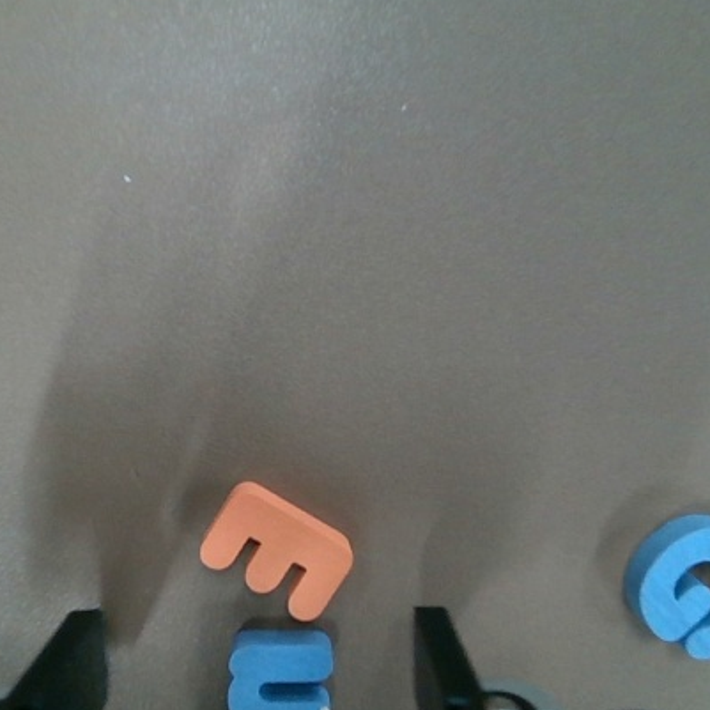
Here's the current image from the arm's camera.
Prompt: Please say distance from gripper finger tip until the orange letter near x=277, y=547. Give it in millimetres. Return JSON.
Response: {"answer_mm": 27}

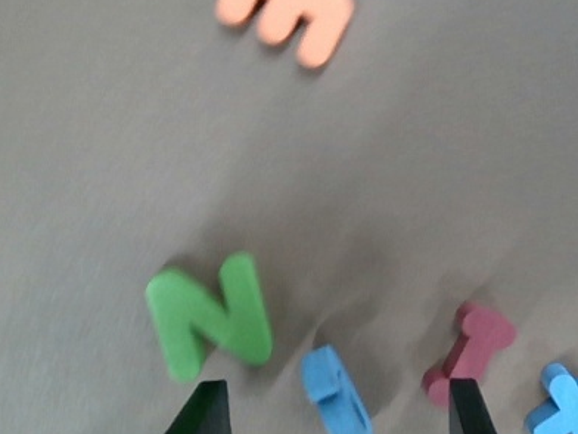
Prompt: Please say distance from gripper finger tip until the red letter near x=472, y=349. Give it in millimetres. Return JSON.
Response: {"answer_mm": 42}

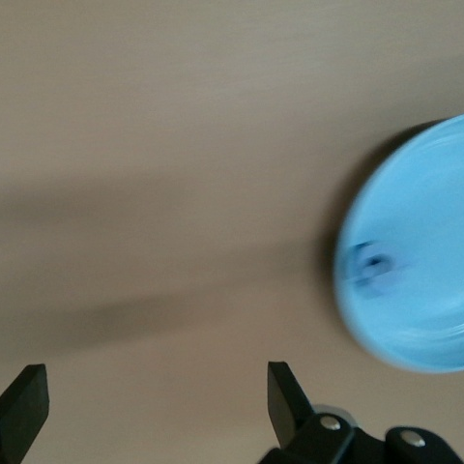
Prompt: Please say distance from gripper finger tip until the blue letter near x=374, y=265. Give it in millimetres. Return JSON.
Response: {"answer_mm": 188}

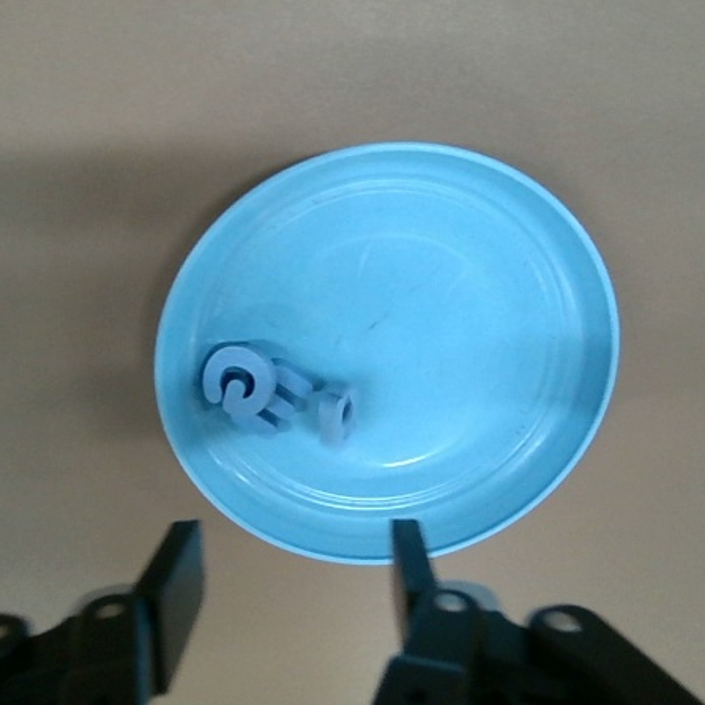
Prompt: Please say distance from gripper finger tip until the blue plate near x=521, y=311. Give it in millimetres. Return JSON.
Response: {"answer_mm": 150}

